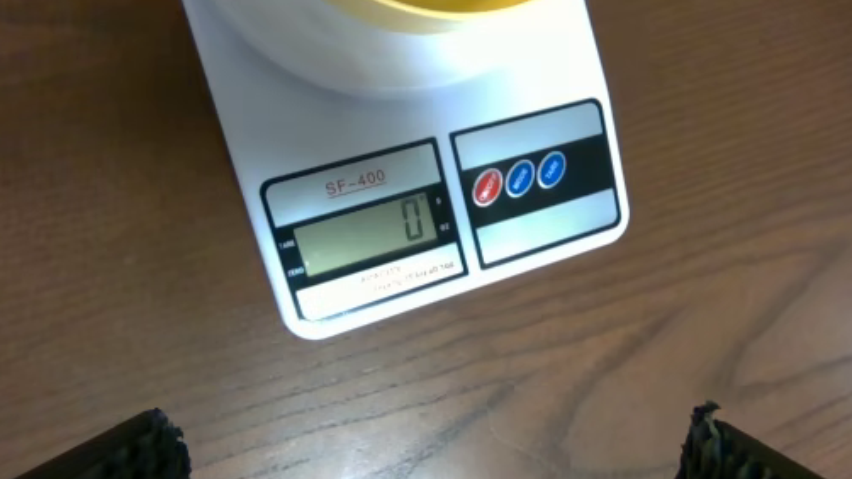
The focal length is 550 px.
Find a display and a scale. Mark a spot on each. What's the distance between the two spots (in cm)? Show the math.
Display: pixel (389, 228), depth ≈ 20.9 cm
Scale: pixel (423, 143), depth ≈ 20.9 cm
Offset in the image plane ≈ 3.5 cm
Depth offset = 20.9 - 20.9 = 0.0 cm
Total distance = √(offset in the image plane² + depth offset²) = √(3.5² + 0.0²) = 3.5 cm
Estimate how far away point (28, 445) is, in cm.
19.5
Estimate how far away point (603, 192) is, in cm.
23.4
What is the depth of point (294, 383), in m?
0.219
